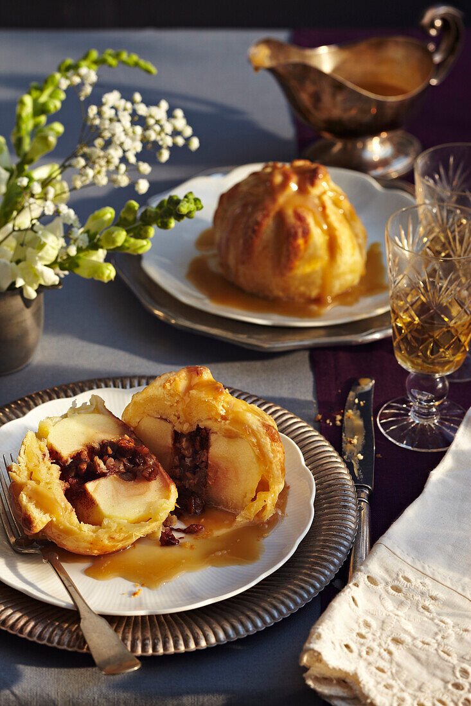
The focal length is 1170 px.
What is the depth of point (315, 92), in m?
1.090
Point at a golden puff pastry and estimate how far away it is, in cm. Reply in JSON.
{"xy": [89, 482], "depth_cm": 72.9}
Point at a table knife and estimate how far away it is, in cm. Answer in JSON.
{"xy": [360, 459], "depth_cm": 79.5}
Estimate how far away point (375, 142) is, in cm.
117.1
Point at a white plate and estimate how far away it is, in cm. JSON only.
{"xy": [209, 192], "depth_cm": 108.2}
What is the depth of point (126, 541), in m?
0.711
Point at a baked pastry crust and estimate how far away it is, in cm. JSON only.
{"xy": [60, 513], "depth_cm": 70.1}
